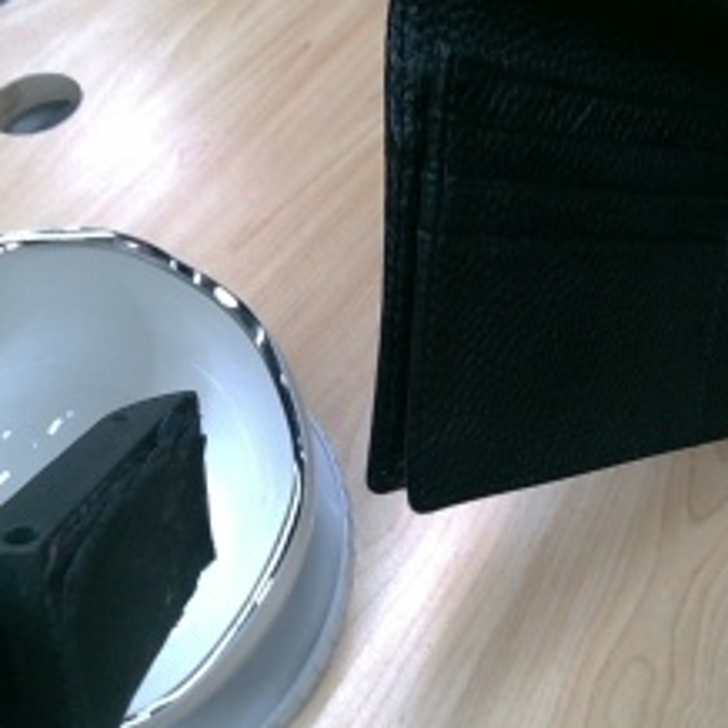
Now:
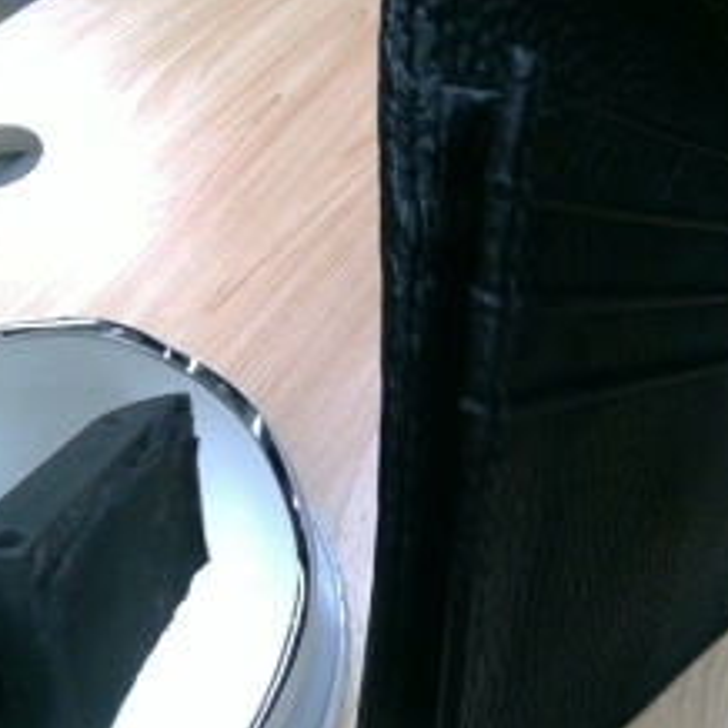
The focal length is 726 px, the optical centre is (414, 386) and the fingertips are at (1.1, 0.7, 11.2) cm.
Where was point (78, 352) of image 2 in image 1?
[98, 265]
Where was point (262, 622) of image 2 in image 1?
[260, 523]
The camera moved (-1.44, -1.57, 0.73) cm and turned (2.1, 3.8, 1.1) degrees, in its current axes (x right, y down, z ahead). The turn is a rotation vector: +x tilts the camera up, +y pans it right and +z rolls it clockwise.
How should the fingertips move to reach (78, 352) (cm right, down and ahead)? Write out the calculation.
Same point in image 1: (98, 265)
Lens distortion: small
With the camera's turn undone = (98, 265) rotated by (-2.1, -3.8, -1.1) degrees = (39, 295)
Disparity in y = 295 - 352 = -57 px
Pixels from centre = 295 - 386 = -91 px
Depth = (focal length × move down - pixels from centre × move ahead) / disparity = (726 × (-1.57) - (-91) × 0.73) / (-57) = (-1139.82 - (-66.43)) / (-57) = -1073.39 / (-57) = 18.8 cm
Right of the camera = (x - centre x) × depth / focal length = (78 - 414) × 18.8 / 726 = -8.7 cm
Down from the camera = (y - centre y) × depth / focal length = (352 - 386) × 18.8 / 726 = -0.9 cm
Offset = (right, down, depth) - fingertips = (-8.7, -0.9, 18.8) - (1.1, 0.7, 11.2) = (-9.8, -1.6, 7.6) cm
Would closing now pinch that exact spot? no
